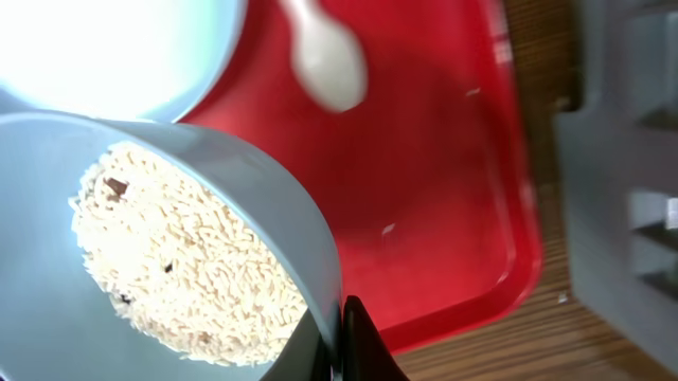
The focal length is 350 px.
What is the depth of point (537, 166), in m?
0.231
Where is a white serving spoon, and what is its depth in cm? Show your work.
Position in the image: (328, 59)
Edge pixels: (292, 59), (359, 46)
Apparent span = sqrt((359 - 292)^2 + (59 - 46)^2) = 68 px
Real span: about 4.0 cm
Distance from the camera = focal length * real span / apparent span = 350 * 4.0 / 68 = 20.6 cm
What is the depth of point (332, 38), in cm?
19.3
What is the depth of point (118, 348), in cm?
12.0
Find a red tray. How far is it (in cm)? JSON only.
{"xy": [408, 164], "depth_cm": 22.6}
